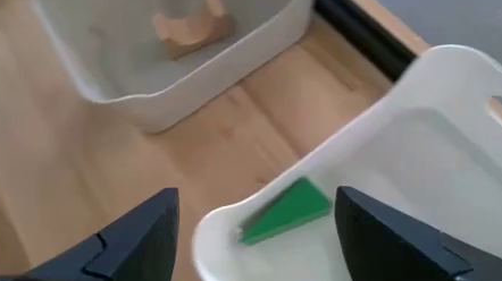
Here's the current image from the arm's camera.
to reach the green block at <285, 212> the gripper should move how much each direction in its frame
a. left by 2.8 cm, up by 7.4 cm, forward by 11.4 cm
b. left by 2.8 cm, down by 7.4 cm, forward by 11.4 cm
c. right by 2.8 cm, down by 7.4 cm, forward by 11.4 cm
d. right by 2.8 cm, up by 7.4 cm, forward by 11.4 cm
c
